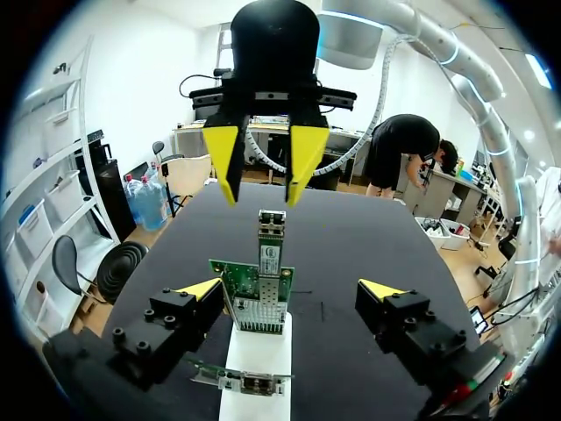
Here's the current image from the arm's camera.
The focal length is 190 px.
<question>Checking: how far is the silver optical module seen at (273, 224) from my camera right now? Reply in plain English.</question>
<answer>In camera coordinates, the silver optical module seen at (273, 224) has a depth of 11.6 cm.</answer>
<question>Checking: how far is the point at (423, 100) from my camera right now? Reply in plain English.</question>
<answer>In camera coordinates, the point at (423, 100) has a depth of 203.7 cm.</answer>
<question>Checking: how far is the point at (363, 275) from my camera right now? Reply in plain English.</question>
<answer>In camera coordinates, the point at (363, 275) has a depth of 30.9 cm.</answer>
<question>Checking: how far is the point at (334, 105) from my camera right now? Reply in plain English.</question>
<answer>In camera coordinates, the point at (334, 105) has a depth of 13.2 cm.</answer>
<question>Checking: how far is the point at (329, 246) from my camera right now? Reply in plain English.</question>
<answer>In camera coordinates, the point at (329, 246) has a depth of 37.2 cm.</answer>
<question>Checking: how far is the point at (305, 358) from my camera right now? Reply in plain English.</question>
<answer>In camera coordinates, the point at (305, 358) has a depth of 18.4 cm.</answer>
